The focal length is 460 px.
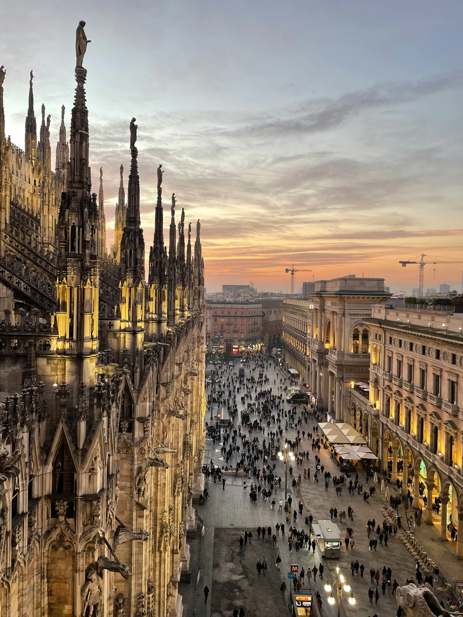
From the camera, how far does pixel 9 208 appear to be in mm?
21656

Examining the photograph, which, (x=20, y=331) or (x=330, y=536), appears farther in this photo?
(x=330, y=536)

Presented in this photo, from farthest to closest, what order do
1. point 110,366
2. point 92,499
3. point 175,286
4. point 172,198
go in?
point 172,198 → point 175,286 → point 110,366 → point 92,499

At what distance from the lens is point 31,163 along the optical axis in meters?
41.0

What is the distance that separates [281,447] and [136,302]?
3540 centimetres

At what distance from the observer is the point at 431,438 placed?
33.1m

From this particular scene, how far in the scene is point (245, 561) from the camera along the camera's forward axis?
27.6 meters

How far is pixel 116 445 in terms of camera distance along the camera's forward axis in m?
10.2

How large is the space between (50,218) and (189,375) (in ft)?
59.8

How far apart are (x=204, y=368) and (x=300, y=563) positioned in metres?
28.9

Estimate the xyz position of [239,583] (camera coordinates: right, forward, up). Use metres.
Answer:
(0.45, 25.39, -15.13)

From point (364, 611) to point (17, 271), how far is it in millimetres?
22736

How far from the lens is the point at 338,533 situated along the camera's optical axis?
27734 mm

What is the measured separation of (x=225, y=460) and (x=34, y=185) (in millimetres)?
31130

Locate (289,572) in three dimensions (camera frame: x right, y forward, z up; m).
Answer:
(3.30, 26.33, -15.04)

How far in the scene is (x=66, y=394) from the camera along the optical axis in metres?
8.91

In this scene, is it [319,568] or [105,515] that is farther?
[319,568]

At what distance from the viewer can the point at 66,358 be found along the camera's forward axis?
9367mm

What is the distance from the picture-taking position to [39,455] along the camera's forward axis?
841 cm

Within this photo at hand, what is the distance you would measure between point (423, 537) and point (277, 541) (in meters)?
9.60

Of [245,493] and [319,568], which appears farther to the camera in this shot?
[245,493]

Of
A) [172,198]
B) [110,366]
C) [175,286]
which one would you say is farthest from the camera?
[172,198]

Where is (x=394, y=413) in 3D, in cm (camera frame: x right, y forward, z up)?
(1458, 4119, -936)
